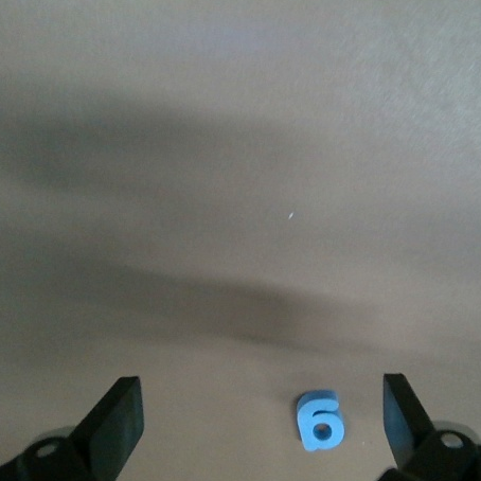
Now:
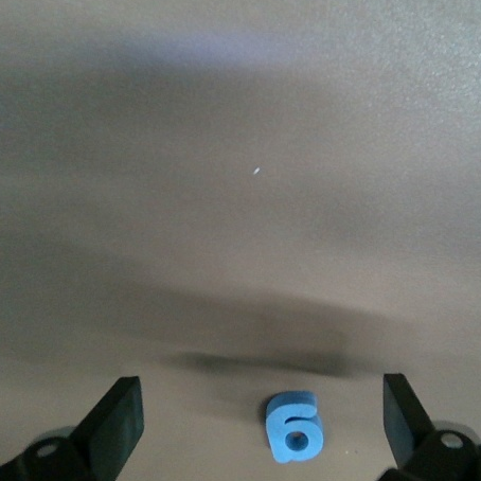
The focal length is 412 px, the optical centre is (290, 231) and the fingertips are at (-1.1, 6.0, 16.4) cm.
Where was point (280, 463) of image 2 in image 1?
[308, 451]
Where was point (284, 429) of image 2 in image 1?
[312, 421]
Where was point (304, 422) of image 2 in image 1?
[328, 415]
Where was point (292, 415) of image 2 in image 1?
[319, 409]
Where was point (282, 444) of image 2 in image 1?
[310, 434]
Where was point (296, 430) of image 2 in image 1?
[322, 422]
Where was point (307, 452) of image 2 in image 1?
[331, 442]
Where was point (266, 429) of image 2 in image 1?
[297, 422]
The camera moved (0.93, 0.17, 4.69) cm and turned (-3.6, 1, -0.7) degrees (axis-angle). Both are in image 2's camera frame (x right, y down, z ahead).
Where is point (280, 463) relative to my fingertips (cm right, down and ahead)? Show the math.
In image 1: (308, 451)
Lens distortion: small
Corrected for the turn = (308, 451) rotated by (3.6, -1, 0.7) degrees = (298, 419)
Disparity in y = 419 − 463 = -44 px
Pixels from centre = 419 − 231 = 188 px
Depth = (focal length × move down − pixels from centre × move ahead) ÷ disparity = (412 × 0.17 − 188 × 4.69) ÷ (-44) = (70.04 − 881.72) ÷ (-44) = -811.68 ÷ (-44) = 18.4 cm
Right of the camera = (x − centre x) × depth ÷ focal length = (280 − 290) × 18.4 ÷ 412 = -0.4 cm
Down from the camera = (y − centre y) × depth ÷ focal length = (463 − 231) × 18.4 ÷ 412 = 10.4 cm
From the fingertips = (right, down, depth) − fingertips = (-0.4, 10.4, 18.4) − (-1.1, 6.0, 16.4) = (0.7, 4.4, 2.0) cm
Between the fingers? no
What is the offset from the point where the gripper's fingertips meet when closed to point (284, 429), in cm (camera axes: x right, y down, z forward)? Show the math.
In image 1: (312, 421)
Lens distortion: small
Corrected for the turn = (312, 421) rotated by (3.6, -1, 0.7) degrees = (302, 391)
Disparity in y = 391 − 429 = -38 px
Pixels from centre = 391 − 231 = 160 px
Depth = (focal length × move down − pixels from centre × move ahead) ÷ disparity = (412 × 0.17 − 160 × 4.69) ÷ (-38) = (70.04 − 750.4) ÷ (-38) = -680.36 ÷ (-38) = 17.9 cm
Right of the camera = (x − centre x) × depth ÷ focal length = (284 − 290) × 17.9 ÷ 412 = -0.3 cm
Down from the camera = (y − centre y) × depth ÷ focal length = (429 − 231) × 17.9 ÷ 412 = 8.6 cm
From the fingertips = (right, down, depth) − fingertips = (-0.3, 8.6, 17.9) − (-1.1, 6.0, 16.4) = (0.8, 2.6, 1.5) cm
Between the fingers? no
